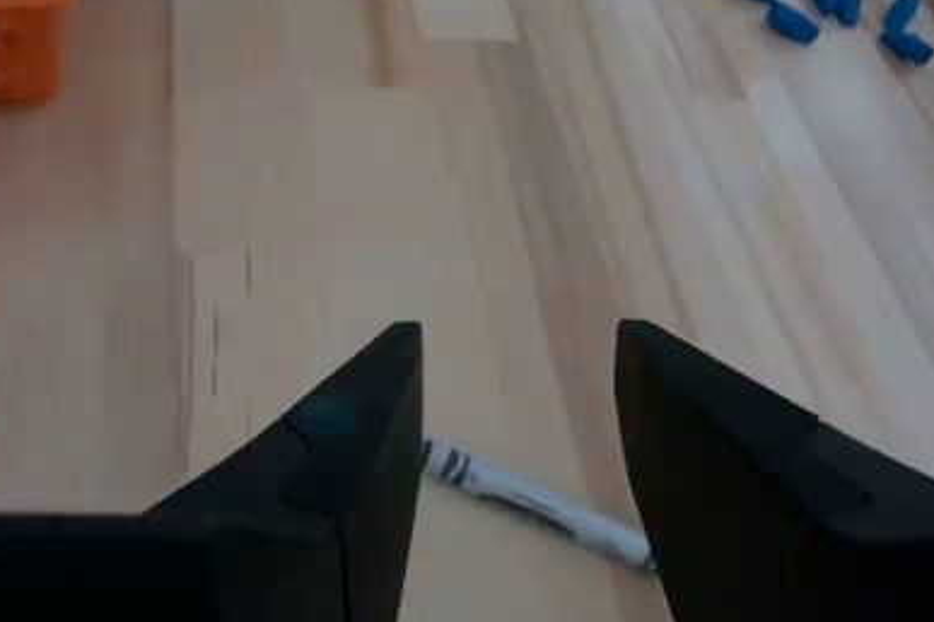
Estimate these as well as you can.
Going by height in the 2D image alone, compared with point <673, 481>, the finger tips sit higher.
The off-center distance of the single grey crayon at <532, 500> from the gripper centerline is 0.6 inches to the right.
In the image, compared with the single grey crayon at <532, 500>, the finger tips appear higher.
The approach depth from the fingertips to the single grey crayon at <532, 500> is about 3.1 inches.
